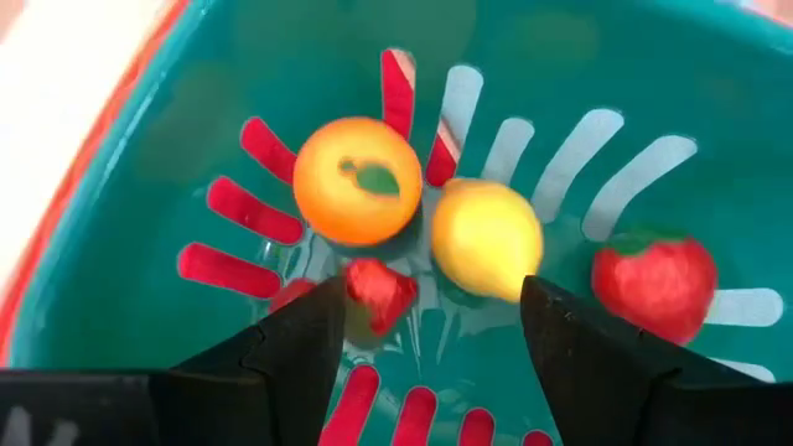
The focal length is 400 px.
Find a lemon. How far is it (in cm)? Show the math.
Location: (487, 238)
Endpoints: (474, 294), (499, 184)
Span in pixels = √((499 − 474)² + (294 − 184)²) = 113 px
Real span ≈ 4.2 cm
Depth = focal length × real span ÷ span in pixels = 400 × 4.2 ÷ 113 = 14.9 cm
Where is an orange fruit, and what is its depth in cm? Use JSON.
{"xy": [357, 182], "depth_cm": 14.8}
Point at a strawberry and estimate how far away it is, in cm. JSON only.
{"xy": [654, 284], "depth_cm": 14.6}
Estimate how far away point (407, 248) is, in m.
0.190
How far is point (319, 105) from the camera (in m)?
0.170
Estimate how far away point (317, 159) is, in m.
0.153
